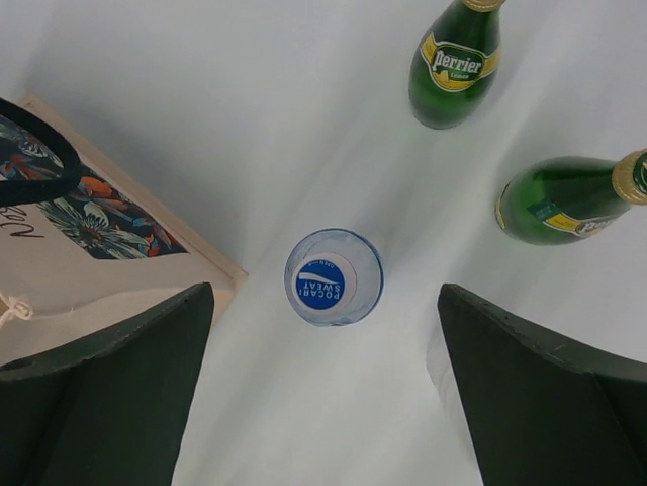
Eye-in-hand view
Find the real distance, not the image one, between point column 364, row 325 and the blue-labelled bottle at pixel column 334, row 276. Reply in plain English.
I'd say 8.5 in.
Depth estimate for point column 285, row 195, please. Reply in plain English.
About 16.1 in from the camera.
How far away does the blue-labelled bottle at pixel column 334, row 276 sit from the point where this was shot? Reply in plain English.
Its depth is about 7.6 in.
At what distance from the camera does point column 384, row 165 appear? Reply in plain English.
About 15.5 in from the camera.
